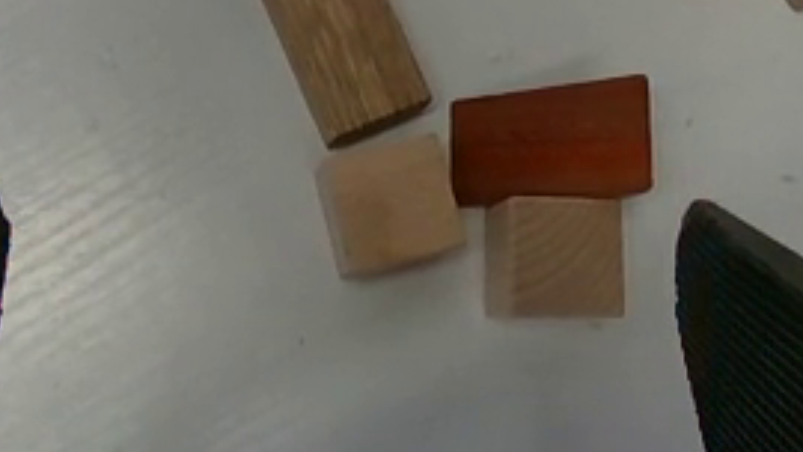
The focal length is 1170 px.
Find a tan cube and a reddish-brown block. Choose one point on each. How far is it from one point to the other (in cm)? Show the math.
Tan cube: at (394, 218), depth ~ 28.7 cm
Reddish-brown block: at (557, 138), depth ~ 30.1 cm
Difference in the image plane ~ 4.6 cm
Depth difference = 30.1 - 28.7 = 1.4 cm
Distance = sqrt(difference in the image plane**2 + depth difference**2) = sqrt(4.6**2 + 1.4**2) = 4.8 cm
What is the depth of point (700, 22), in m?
0.34
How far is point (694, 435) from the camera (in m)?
0.31
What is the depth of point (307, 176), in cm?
31.5
